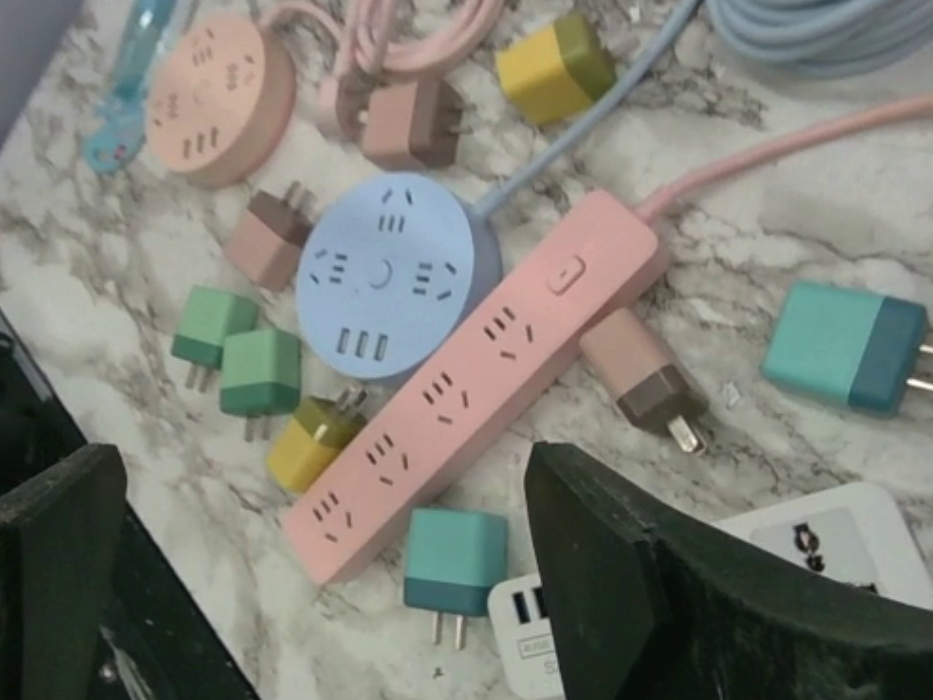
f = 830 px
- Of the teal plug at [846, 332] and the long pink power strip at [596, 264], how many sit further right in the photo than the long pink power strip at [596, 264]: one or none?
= one
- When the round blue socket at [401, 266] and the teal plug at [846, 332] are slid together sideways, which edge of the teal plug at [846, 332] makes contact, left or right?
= left
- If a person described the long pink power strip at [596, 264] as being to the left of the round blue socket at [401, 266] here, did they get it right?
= no
